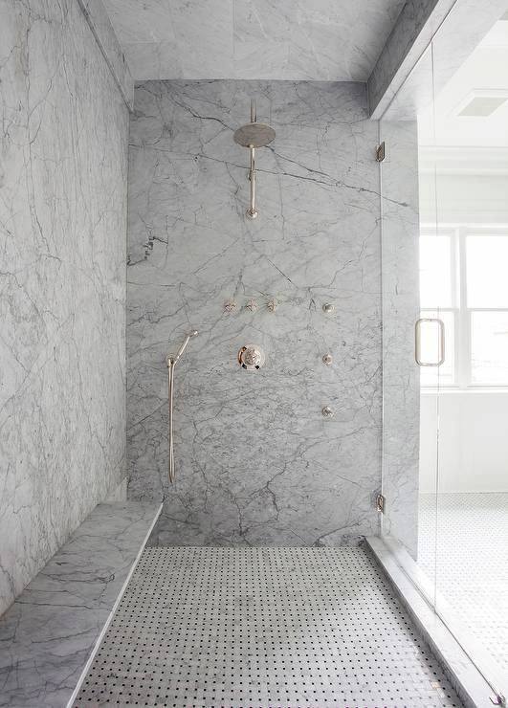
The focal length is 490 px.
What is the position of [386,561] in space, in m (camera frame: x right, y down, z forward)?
(0.65, 1.02, 2.41)

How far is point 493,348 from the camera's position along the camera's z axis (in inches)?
64.9

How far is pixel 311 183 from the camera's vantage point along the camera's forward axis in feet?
8.91

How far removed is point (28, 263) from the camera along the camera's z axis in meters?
1.45

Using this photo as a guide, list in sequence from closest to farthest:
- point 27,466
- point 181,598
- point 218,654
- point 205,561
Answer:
point 27,466
point 218,654
point 181,598
point 205,561

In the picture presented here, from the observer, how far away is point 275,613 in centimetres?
199

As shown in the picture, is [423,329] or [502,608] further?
[423,329]

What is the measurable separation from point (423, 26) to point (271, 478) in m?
2.22

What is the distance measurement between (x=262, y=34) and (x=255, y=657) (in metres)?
2.66

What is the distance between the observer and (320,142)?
272cm

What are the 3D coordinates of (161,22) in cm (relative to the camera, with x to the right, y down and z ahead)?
(-43, -152, 225)

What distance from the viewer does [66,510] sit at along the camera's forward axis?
5.91 ft

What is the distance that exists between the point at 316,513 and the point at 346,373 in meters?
0.80

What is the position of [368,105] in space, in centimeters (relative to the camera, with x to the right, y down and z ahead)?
(64, -137, 271)

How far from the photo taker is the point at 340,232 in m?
2.72

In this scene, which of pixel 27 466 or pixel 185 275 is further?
pixel 185 275

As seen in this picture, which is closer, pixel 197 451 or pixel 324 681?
pixel 324 681

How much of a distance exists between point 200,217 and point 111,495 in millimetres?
1537

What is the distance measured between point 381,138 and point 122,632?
269 cm

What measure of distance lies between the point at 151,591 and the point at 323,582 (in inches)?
30.7

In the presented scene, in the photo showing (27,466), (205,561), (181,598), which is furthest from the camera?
(205,561)

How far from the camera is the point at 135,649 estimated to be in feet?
5.78

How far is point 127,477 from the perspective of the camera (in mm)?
2736
